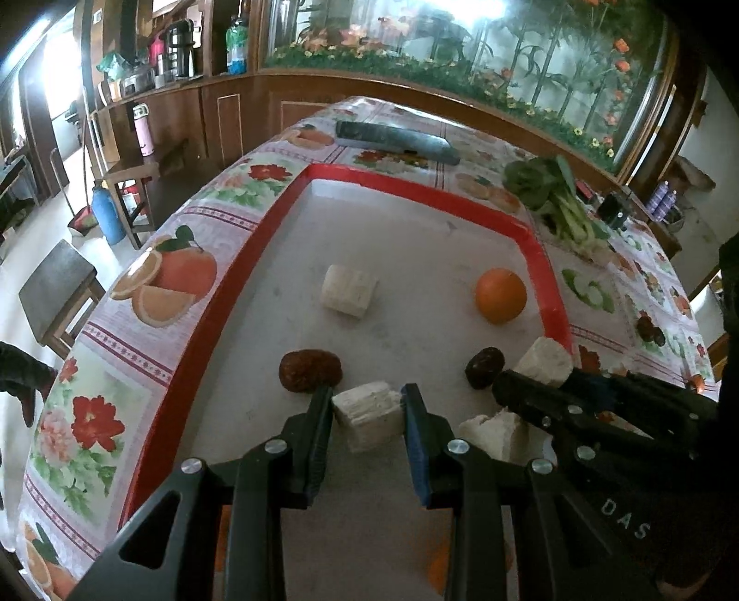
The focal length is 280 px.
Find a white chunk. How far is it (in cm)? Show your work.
Pixel: (349, 291)
Opposite edges: (323, 283), (371, 298)
Span in the image = √((371 − 323)² + (298 − 283)²) = 50 px
Actual span ≈ 2.6 cm
Depth = focal length × actual span ÷ span in the image = 280 × 2.6 ÷ 50 = 14.6 cm
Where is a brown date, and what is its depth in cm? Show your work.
Pixel: (309, 370)
Opposite edges: (279, 371), (342, 371)
Span in the image = 342 − 279 = 63 px
Actual span ≈ 2.9 cm
Depth = focal length × actual span ÷ span in the image = 280 × 2.9 ÷ 63 = 12.9 cm
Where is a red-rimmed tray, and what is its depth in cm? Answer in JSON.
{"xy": [414, 189], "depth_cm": 21.1}
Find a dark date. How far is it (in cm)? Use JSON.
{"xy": [484, 367], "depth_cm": 14.0}
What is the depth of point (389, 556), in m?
0.093
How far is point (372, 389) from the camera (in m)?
0.109
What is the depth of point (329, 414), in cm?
10.1
